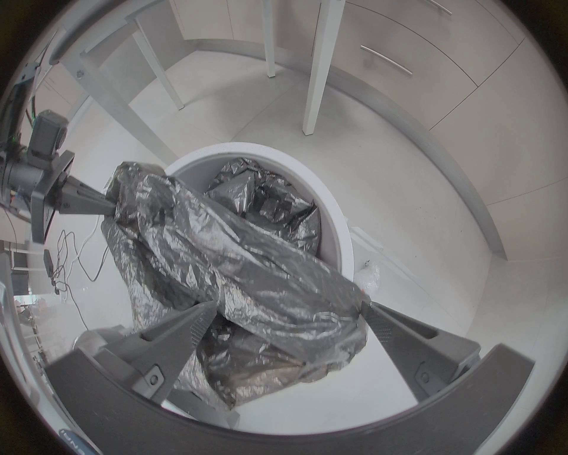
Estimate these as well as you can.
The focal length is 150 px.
- Which one is deeper in the image, the point at x=212, y=176 or the point at x=243, y=106? Return JSON.
- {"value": "point at x=243, y=106"}
- How far is the point at x=215, y=179 from where the picture was taken? (Unit: metres) A rough figure will do. Return JSON.
- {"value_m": 0.15}
- What's the depth to the point at x=368, y=159? (Unit: metres) A rough figure will do. Return JSON.
- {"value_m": 0.41}
- The point at x=301, y=102 is further than the point at x=251, y=183 by how much? (Unit: metres) A rough figure will do. Return JSON.
- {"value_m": 0.30}
